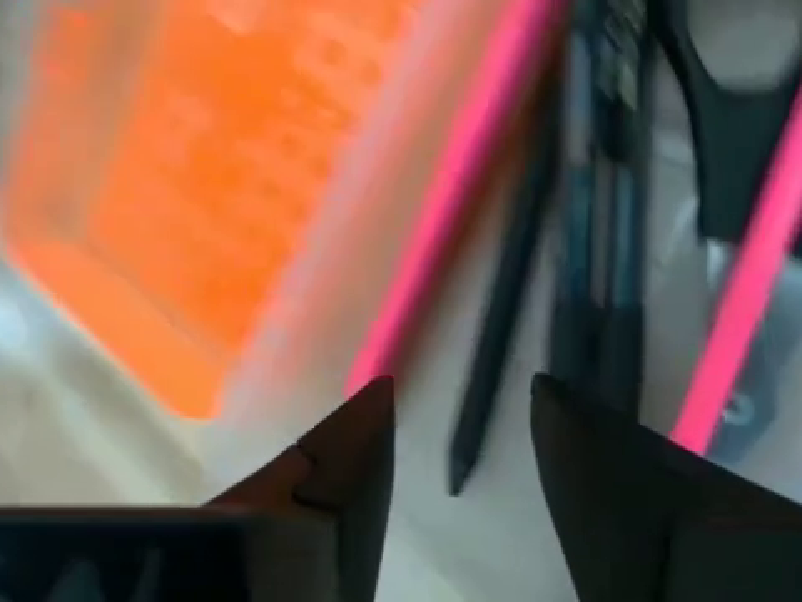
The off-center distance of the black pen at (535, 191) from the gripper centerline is 2.1 centimetres to the right.
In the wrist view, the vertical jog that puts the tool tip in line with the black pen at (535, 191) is 3.5 centimetres up.
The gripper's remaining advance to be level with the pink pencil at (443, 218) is 4.7 centimetres.
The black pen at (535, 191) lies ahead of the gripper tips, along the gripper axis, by 4.1 centimetres.
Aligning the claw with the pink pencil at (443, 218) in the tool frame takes 0.2 centimetres to the left and 2.6 centimetres up.
